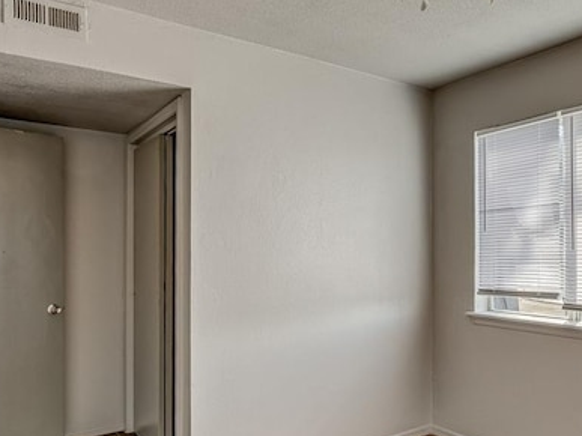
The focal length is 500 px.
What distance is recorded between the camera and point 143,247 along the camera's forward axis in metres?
3.47

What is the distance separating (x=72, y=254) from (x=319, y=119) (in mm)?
1926

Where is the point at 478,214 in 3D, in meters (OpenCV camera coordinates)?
(1.21, -0.02, 3.12)

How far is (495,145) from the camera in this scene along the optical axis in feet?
10.1

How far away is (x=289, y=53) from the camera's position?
2.91 metres

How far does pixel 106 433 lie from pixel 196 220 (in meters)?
1.97

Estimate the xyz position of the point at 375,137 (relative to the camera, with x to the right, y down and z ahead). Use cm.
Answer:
(55, -52, 323)

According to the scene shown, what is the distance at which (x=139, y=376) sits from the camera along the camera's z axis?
11.6ft

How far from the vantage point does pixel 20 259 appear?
10.4 feet

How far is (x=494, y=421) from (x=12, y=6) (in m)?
3.27

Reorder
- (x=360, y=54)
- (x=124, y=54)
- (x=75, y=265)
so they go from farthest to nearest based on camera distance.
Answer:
(x=75, y=265) → (x=360, y=54) → (x=124, y=54)

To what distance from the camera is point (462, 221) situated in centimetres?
322

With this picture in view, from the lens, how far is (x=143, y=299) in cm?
345

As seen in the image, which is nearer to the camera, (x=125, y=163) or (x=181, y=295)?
(x=181, y=295)

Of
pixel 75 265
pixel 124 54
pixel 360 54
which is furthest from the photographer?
pixel 75 265

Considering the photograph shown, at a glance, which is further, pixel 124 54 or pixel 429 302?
pixel 429 302

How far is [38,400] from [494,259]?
2977 mm

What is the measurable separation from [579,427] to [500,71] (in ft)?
6.88

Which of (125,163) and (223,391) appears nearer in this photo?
(223,391)

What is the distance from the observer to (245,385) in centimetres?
269

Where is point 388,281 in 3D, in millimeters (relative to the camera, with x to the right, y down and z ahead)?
(650, 426, 3226)

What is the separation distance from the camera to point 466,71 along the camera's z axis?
10.3 feet

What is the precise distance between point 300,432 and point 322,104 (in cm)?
194
